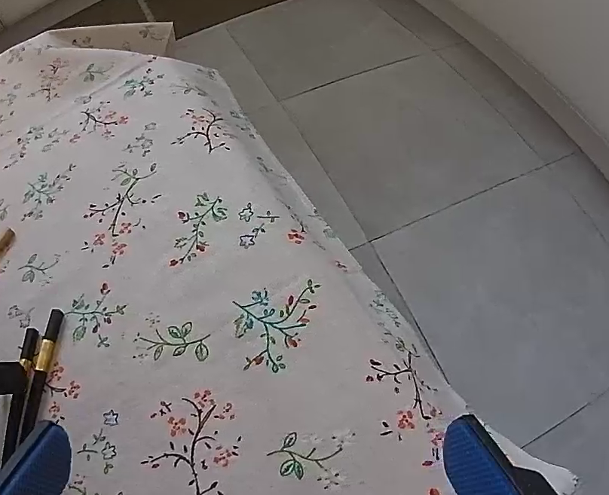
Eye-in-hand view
In this picture, how far from the camera is pixel column 534, row 227?
1. 262 mm
2. 556 mm
3. 2516 mm
4. 1183 mm
Answer: 2
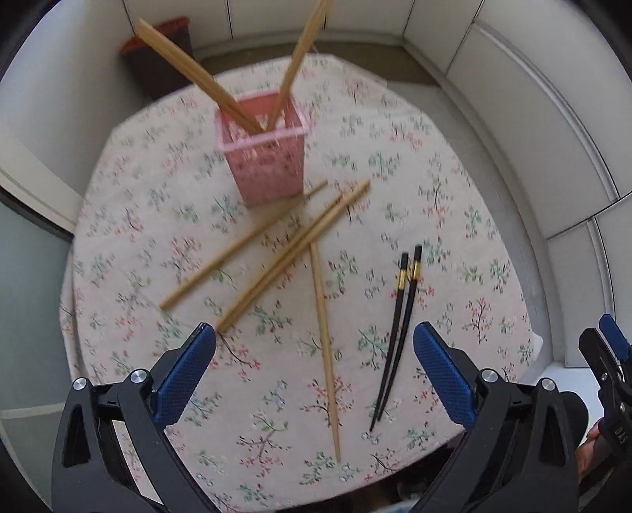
In this picture, how far from the camera is pixel column 513, row 332?
1. 126 mm
2. 232 mm
Answer: 2
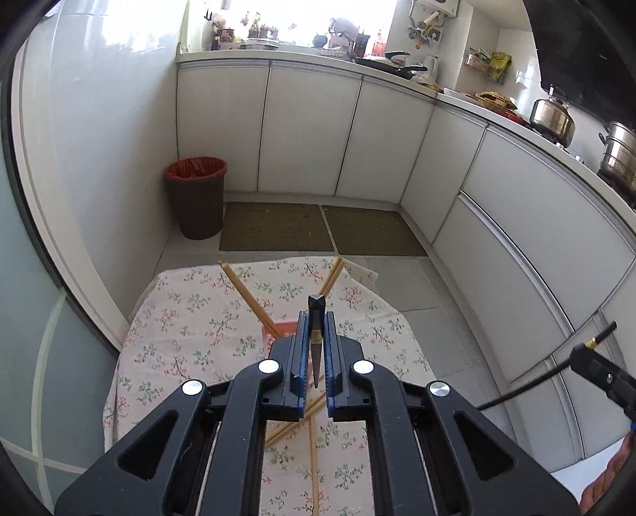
In this picture, how far from the camera is pixel column 331, row 164?
1. 689 mm
2. 1145 mm
3. 414 mm
Answer: 2
